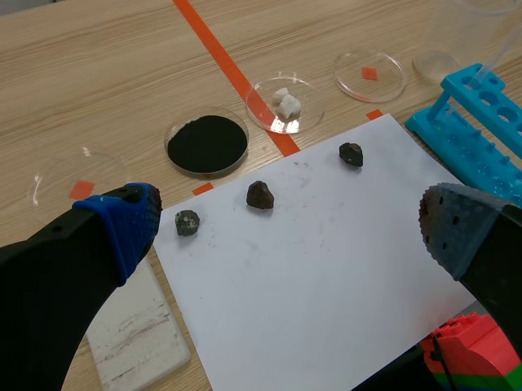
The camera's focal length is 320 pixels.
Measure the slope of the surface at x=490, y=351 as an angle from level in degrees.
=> 39
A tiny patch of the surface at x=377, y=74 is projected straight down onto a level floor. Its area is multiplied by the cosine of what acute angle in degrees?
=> 0
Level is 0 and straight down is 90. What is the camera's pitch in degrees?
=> 60
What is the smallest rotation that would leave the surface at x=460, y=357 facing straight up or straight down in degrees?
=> 84
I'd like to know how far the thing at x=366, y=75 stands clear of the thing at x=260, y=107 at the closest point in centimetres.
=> 3.2
